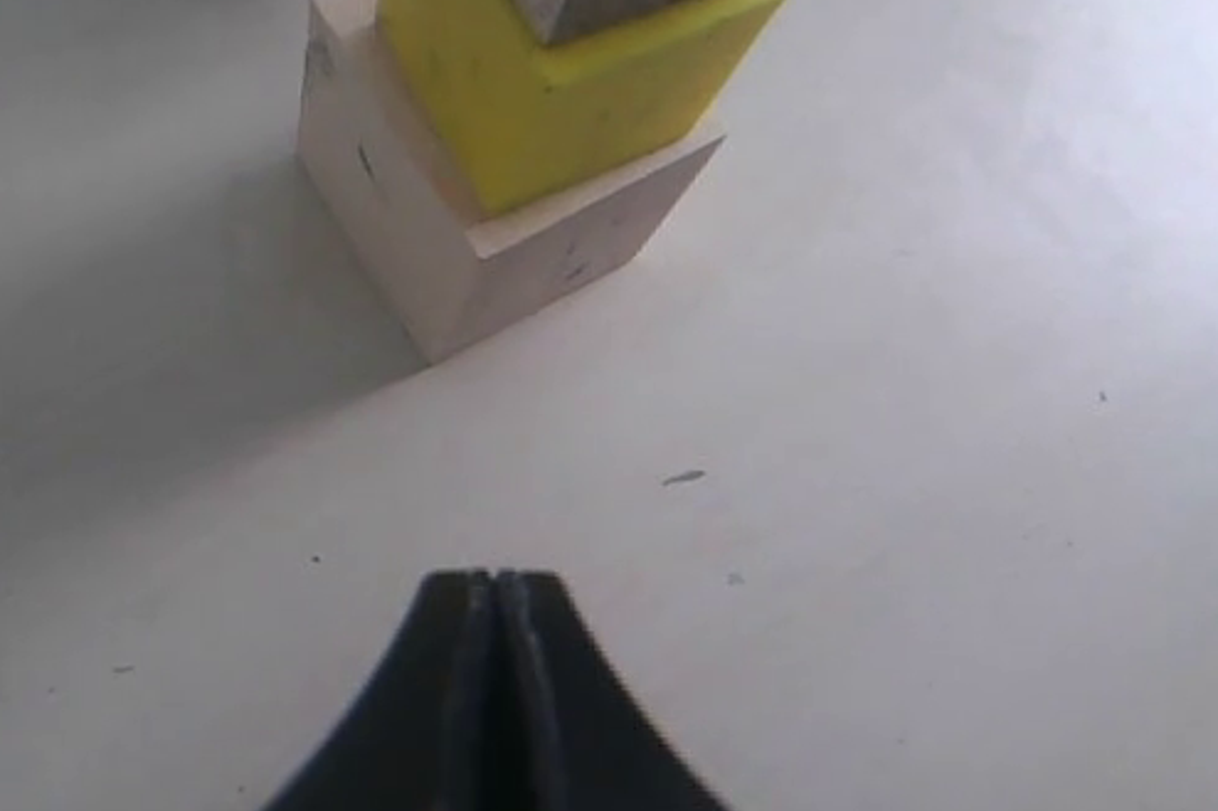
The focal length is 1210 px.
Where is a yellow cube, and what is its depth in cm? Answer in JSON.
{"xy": [536, 117], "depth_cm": 24.7}
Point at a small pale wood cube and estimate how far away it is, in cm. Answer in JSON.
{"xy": [459, 272], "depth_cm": 30.2}
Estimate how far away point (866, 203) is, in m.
0.41
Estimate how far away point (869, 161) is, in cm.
41.5
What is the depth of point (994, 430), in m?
0.38
